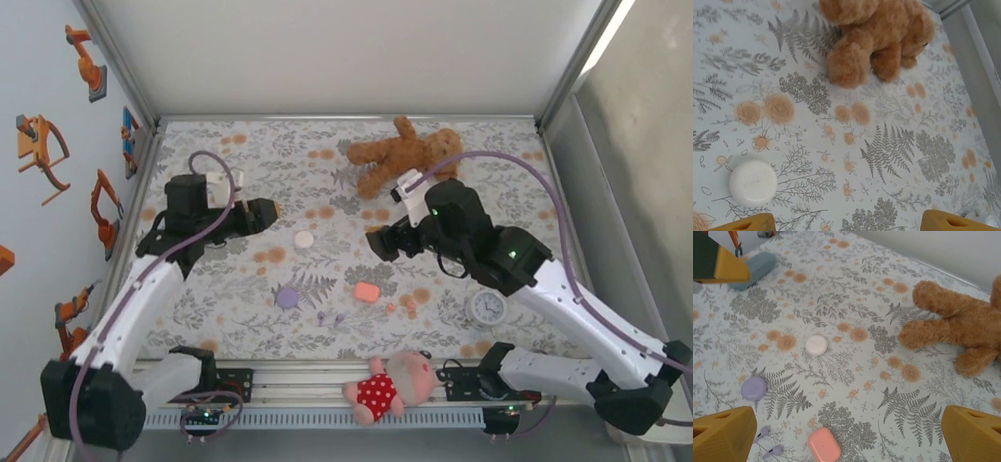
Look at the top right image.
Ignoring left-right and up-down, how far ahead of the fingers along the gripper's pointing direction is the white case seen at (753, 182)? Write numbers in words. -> One hundred forty-six millimetres.
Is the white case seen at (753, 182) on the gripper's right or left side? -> Left.
